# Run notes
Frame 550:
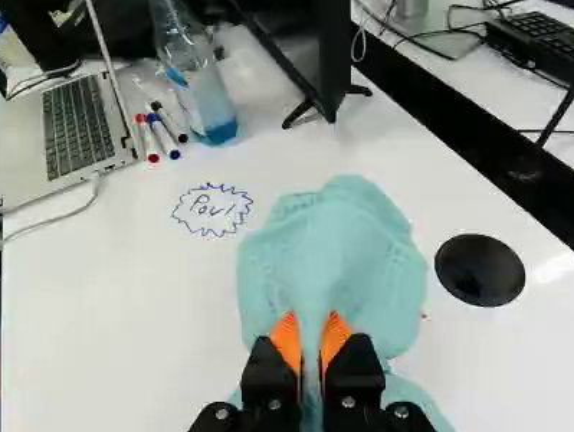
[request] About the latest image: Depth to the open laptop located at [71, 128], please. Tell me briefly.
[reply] 62.0 cm.
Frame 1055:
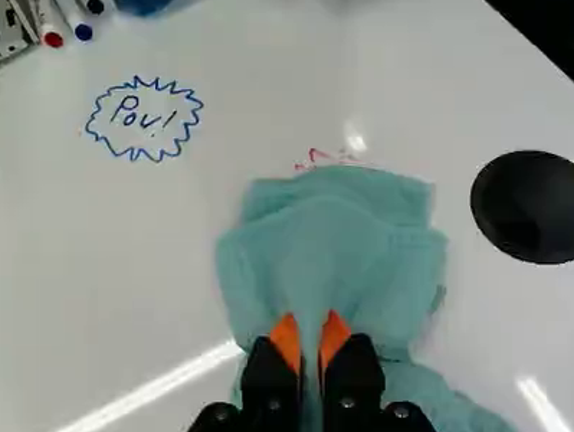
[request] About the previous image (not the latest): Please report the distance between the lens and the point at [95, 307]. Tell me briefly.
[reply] It's roughly 39.5 cm from the lens.
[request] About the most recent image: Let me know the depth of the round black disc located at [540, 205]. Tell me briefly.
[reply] Close to 23.9 cm.
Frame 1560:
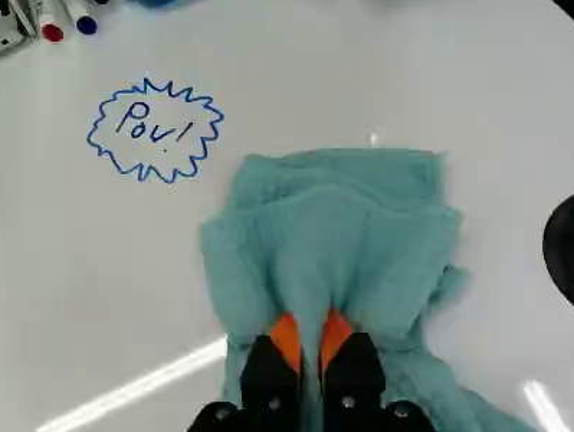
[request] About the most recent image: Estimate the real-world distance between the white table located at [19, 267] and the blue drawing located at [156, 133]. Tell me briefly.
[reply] roughly 13.9 cm
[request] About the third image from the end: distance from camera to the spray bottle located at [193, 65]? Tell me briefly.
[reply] 47.3 cm, roughly.
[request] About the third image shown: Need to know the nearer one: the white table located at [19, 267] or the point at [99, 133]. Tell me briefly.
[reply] The white table located at [19, 267] is the nearer one.
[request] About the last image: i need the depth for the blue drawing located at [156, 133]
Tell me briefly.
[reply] The depth is 28.4 cm.
